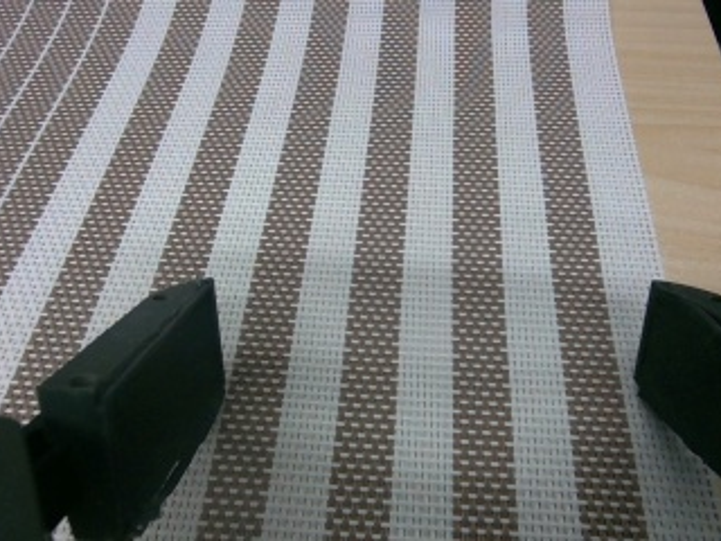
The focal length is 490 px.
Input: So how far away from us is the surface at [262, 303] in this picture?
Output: 11.0 centimeters
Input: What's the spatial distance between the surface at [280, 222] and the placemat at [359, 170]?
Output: 2.5 centimeters
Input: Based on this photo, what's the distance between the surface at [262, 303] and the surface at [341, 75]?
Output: 7.5 centimeters
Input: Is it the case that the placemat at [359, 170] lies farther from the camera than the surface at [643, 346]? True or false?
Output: true
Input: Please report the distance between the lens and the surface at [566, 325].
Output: 10.4 centimeters
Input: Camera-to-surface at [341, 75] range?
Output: 14.5 centimeters
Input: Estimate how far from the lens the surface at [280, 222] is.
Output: 12.1 centimeters
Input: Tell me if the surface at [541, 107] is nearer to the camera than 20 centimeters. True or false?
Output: true
